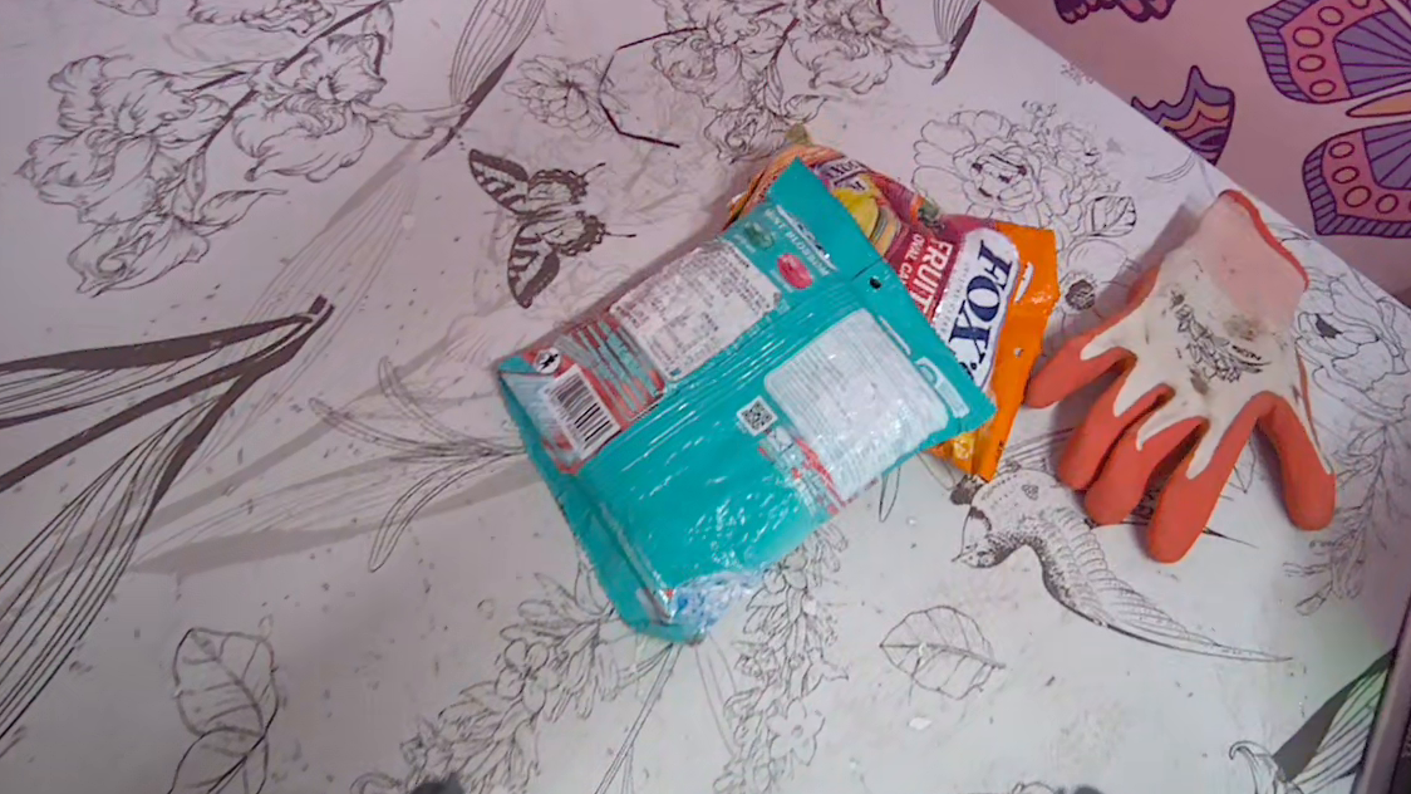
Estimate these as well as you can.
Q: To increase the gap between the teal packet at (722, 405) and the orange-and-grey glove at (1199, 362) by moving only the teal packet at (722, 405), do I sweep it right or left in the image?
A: Left.
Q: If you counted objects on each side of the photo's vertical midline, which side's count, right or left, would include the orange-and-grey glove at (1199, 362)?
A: Right.
